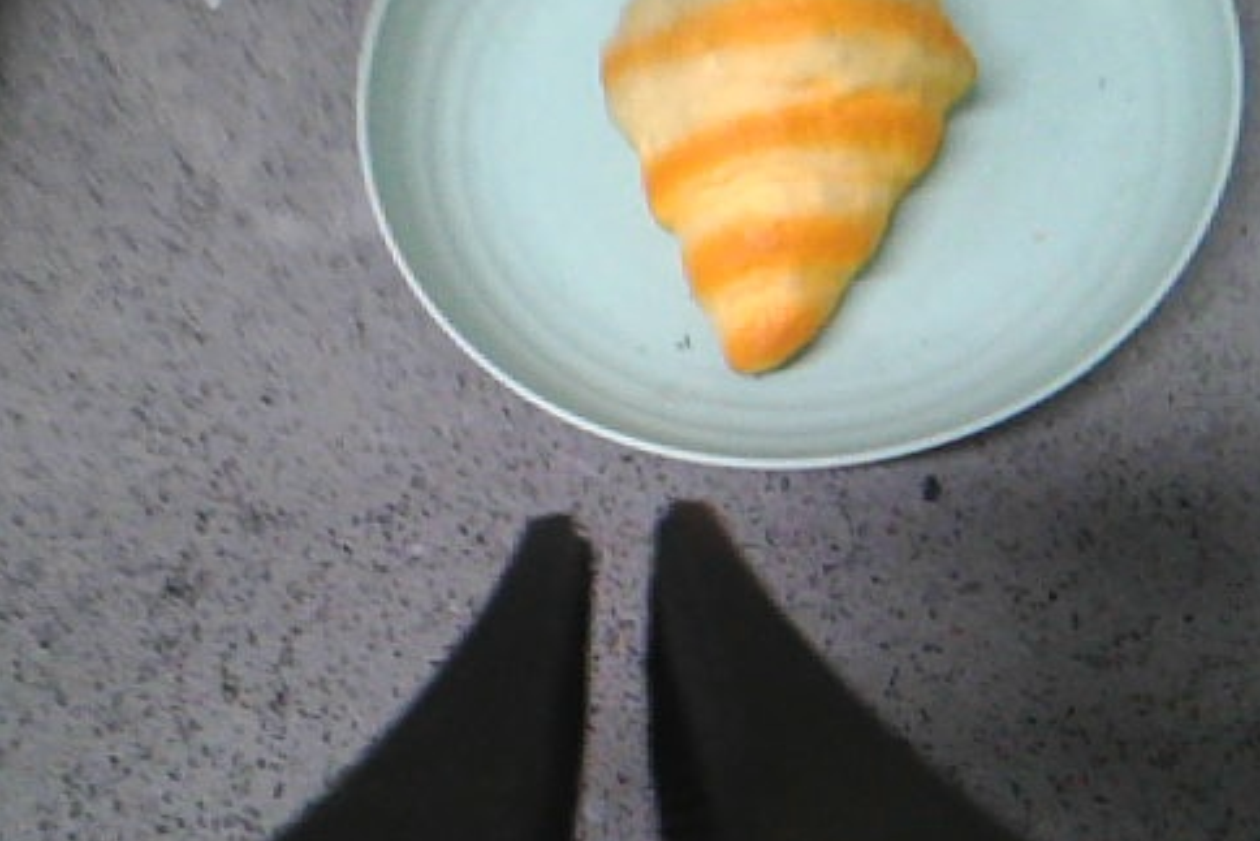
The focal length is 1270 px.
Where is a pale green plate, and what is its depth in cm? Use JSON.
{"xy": [1063, 209], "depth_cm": 29.4}
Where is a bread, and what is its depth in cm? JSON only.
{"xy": [784, 58], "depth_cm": 26.9}
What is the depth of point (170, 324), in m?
0.317
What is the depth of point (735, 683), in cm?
8.3
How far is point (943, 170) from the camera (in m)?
0.302
